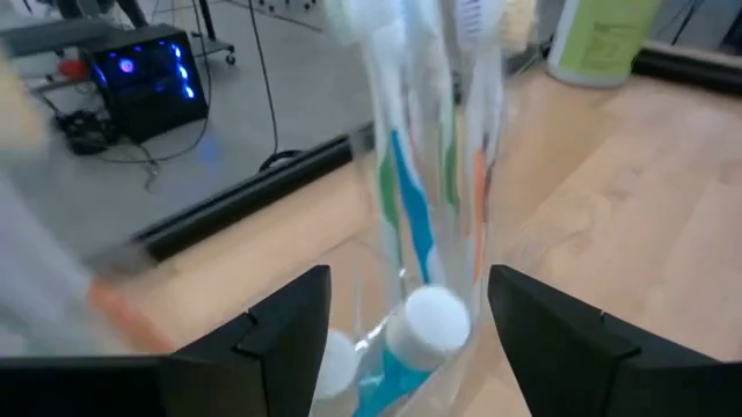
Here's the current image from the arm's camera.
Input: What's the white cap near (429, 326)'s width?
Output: 28 mm.
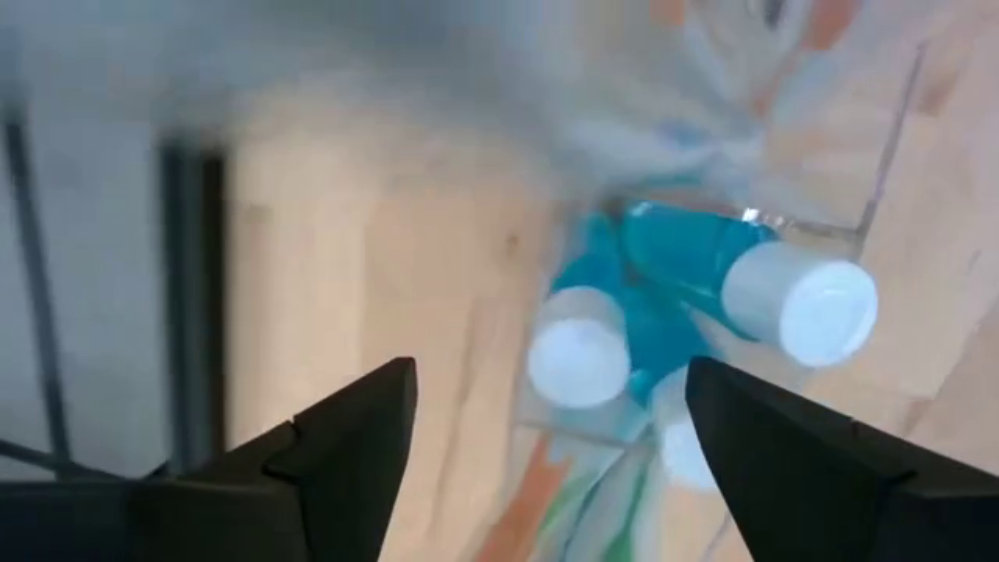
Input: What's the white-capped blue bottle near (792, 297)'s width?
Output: 23 mm.
